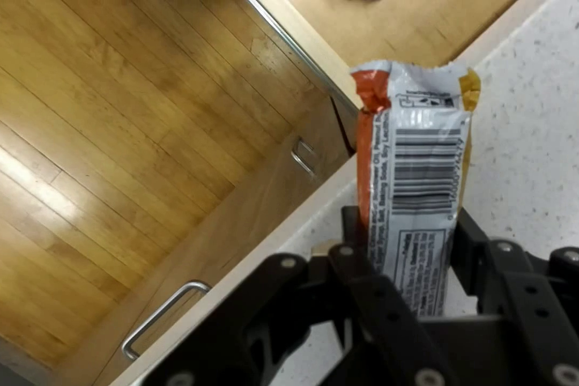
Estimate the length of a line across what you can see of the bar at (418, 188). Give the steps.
Real span ≈ 3.8 cm
Endpoints: (357, 186), (460, 191)
Span in pixels = √((460 − 357)² + (191 − 186)²) = 103 px
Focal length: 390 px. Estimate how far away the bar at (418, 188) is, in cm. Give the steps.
Depth = focal length × real span / span in pixels = 390 × 3.8 / 103 = 14.4 cm
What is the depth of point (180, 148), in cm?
104.3
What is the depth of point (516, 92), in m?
0.177
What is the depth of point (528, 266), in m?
0.112
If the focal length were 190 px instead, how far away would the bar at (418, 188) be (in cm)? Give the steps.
Depth = focal length × real span / span in pixels = 190 × 3.8 / 103 = 7.0 cm
